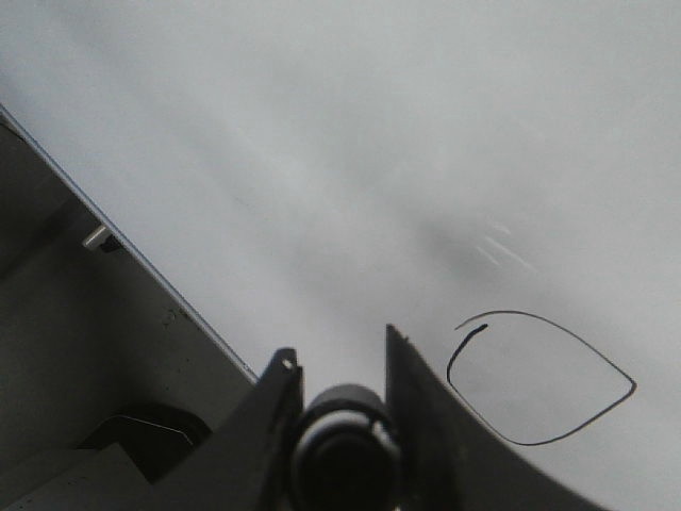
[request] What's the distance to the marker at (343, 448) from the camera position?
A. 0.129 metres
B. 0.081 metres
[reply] B
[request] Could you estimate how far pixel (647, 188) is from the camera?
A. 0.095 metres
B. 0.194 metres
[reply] B
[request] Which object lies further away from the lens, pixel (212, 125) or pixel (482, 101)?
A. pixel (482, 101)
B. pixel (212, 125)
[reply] B
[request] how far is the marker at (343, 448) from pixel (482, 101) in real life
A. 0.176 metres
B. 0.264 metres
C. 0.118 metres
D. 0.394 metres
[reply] A
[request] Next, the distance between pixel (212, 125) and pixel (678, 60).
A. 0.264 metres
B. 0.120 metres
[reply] A
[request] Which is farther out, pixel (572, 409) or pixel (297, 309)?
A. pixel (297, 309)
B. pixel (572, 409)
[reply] A
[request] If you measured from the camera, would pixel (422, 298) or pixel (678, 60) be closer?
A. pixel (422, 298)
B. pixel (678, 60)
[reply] B
